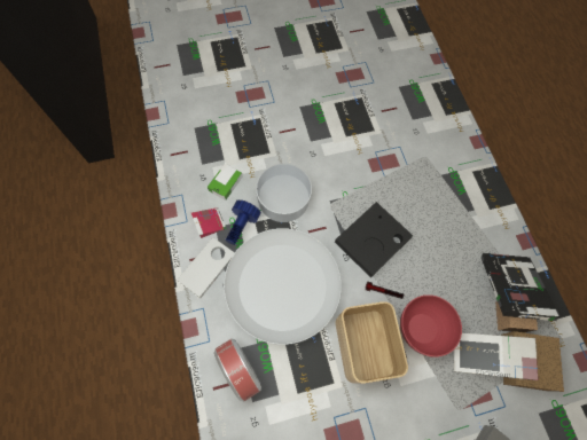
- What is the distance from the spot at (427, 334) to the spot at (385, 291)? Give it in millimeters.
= 91
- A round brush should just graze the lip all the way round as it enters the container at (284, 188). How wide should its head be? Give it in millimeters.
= 92
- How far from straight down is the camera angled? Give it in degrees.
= 21
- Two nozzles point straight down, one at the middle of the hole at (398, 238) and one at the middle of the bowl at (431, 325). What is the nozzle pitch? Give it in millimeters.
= 151
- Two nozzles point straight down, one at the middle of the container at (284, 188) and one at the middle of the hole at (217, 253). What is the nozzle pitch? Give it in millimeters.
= 153
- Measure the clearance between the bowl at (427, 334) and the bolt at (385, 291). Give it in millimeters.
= 19
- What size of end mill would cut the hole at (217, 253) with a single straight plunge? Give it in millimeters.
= 24
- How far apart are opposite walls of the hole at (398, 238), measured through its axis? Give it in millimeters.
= 17
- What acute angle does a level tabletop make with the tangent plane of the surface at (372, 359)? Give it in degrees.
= 0
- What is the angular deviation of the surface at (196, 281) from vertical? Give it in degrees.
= 90
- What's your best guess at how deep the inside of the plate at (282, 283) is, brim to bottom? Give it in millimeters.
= 22
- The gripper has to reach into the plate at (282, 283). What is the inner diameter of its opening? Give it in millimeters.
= 186
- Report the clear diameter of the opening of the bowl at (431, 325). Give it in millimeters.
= 88
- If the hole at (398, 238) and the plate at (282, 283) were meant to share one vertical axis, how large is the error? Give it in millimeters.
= 212
